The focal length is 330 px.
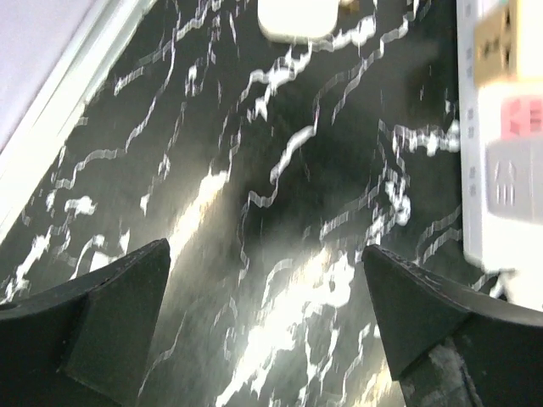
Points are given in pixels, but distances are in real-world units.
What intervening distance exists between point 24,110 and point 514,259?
386mm

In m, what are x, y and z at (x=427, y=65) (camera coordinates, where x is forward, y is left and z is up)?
(0.248, -0.117, 0.107)

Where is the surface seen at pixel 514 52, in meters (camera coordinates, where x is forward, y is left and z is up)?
(0.179, -0.132, 0.084)

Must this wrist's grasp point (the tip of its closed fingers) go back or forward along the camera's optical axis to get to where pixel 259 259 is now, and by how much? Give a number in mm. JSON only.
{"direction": "forward", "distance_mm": 110}

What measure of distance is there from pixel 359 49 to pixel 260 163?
0.113 metres

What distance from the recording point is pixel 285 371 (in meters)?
0.267

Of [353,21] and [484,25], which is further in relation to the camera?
[353,21]

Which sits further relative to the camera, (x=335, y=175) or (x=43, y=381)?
(x=335, y=175)

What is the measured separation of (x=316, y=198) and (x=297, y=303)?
8.4 centimetres

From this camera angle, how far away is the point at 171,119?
250 millimetres

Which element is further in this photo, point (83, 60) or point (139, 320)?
point (83, 60)

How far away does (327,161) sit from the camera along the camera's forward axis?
25.3cm

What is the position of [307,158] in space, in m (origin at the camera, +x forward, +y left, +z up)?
(0.253, -0.027, 0.036)

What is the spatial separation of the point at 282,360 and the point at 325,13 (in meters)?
0.264

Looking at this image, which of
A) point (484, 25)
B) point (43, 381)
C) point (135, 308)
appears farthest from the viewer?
point (484, 25)

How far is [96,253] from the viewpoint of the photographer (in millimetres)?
258

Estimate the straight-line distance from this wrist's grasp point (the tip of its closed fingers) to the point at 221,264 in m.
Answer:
0.119

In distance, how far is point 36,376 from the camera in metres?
0.064

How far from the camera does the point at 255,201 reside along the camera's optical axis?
0.255 meters

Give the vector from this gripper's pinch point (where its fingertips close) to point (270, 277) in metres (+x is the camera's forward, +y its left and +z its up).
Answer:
(0.111, 0.000, -0.037)

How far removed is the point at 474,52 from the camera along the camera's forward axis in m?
0.215

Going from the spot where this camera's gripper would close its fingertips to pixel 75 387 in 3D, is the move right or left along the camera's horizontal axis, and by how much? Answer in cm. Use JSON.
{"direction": "left", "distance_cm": 4.4}

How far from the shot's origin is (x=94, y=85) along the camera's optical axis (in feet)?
0.811

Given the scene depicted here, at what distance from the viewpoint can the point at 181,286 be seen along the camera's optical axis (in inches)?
10.26

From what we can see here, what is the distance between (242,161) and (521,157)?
0.584 feet

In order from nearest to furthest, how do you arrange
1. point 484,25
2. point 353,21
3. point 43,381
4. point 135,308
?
1. point 43,381
2. point 135,308
3. point 484,25
4. point 353,21

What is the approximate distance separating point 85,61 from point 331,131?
0.193 metres
